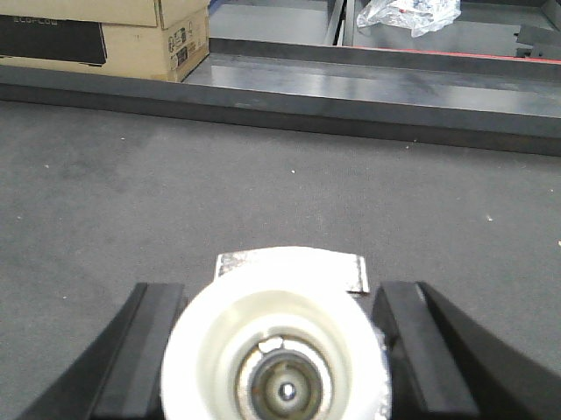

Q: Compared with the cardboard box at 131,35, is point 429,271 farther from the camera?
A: no
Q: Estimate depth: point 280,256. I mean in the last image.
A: ~12.6 cm
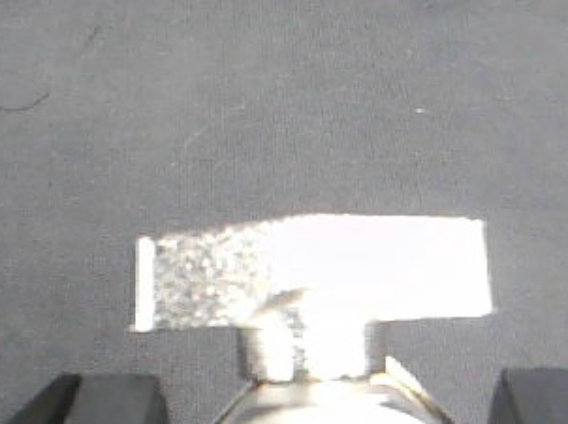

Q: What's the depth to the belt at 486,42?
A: ~64.3 cm
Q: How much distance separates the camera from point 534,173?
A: ~57.7 cm
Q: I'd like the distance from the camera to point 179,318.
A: ~11.6 cm
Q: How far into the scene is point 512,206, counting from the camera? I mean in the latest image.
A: ~56.4 cm
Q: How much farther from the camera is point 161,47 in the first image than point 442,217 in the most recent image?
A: 19.7 cm
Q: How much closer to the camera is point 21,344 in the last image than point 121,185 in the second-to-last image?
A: 17.6 cm
